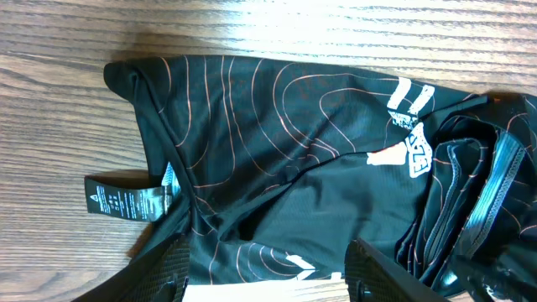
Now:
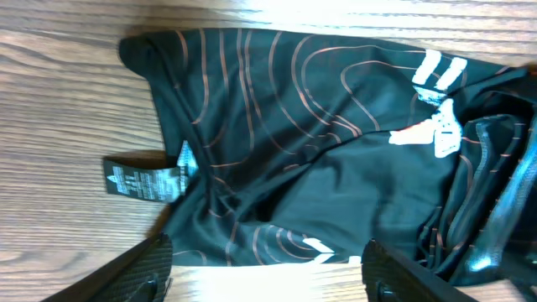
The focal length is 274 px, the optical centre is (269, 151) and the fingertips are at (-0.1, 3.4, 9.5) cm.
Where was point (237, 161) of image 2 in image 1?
[219, 181]
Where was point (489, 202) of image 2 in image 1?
[460, 220]
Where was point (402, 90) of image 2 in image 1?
[377, 114]
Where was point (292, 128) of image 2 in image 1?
[273, 151]
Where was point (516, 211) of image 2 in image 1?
[486, 228]
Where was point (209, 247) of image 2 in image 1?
[191, 265]
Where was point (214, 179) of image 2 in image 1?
[196, 199]
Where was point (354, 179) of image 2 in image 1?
[333, 197]
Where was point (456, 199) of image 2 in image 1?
[430, 216]
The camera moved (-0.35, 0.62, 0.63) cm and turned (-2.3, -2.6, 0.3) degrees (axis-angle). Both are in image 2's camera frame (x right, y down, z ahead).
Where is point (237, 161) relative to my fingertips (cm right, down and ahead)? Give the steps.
Match in image 1: (219, 181)
Lens distortion: small
With the camera's turn undone = (219, 181) rotated by (2.3, 2.6, -0.3) degrees = (232, 170)
Shift in y = 170 - 161 = 9 px, too small to triangulate
Depth by eye ≈ 16.0 cm
Right of the camera = (x - centre x) · depth / focal length = (237 - 269) · 16.0 / 274 = -1.9 cm
Down from the camera = (y - centre y) · depth / focal length = (161 - 151) · 16.0 / 274 = 0.6 cm
From the fingertips = (right, down, depth) - fingertips = (-1.9, 0.6, 16.0) - (-0.1, 3.4, 9.5) = (-1.8, -2.8, 6.5) cm
Would closing now pinch that exact spot? no
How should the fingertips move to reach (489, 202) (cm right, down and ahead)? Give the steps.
Match in image 1: (460, 220)
Lens distortion: small
With the camera's turn undone = (460, 220) rotated by (2.3, 2.6, -0.3) degrees = (478, 209)
Shift in x = 478 - 489 = -11 px
Pixels from centre = 478 - 269 = 209 px
Depth = (focal length · move right - pixels from centre · move ahead) / shift = (274 · (-0.35) - 209 · 0.63) / (-11) = (-95.9 - 131.67) / (-11) = -227.57 / (-11) = 20.7 cm
Right of the camera ≈ 16.9 cm
Down from the camera ≈ 3.9 cm
From the fingertips = (right, down, depth) - fingertips = (16.9, 3.9, 20.7) - (-0.1, 3.4, 9.5) = (17.0, 0.5, 11.2) cm
Would closing now pinch that exact spot? no
